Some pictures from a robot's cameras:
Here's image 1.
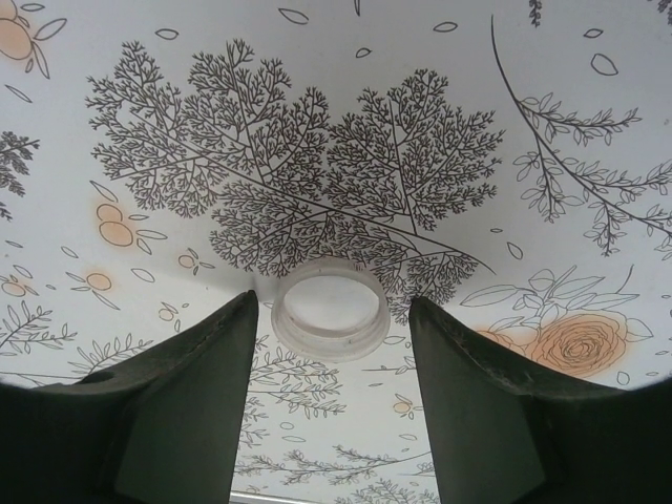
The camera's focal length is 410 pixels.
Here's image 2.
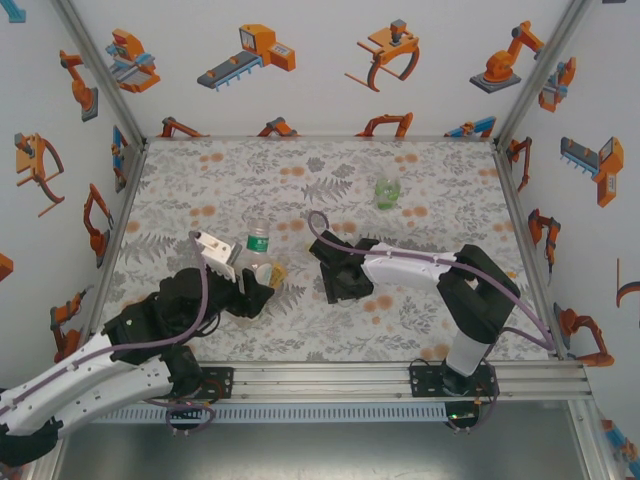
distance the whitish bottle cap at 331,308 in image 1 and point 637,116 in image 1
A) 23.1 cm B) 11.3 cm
B
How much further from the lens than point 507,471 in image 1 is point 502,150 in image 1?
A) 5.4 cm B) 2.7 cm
A
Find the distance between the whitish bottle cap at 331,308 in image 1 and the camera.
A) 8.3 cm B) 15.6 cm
B
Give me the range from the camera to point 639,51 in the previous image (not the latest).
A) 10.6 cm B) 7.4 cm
A
